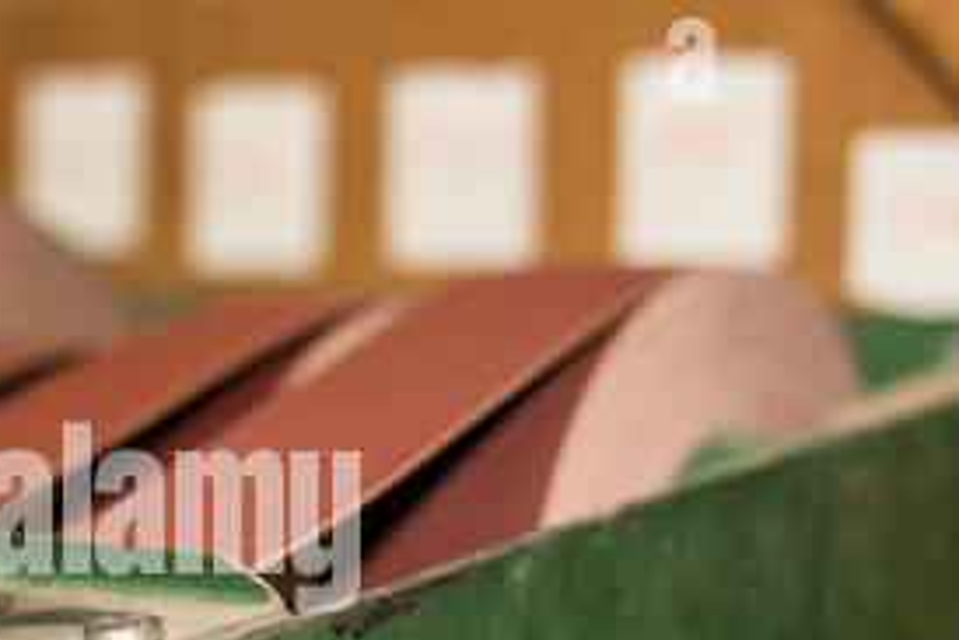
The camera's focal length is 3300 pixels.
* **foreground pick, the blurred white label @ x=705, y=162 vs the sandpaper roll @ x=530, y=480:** The sandpaper roll.
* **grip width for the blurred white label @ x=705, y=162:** 4 cm.
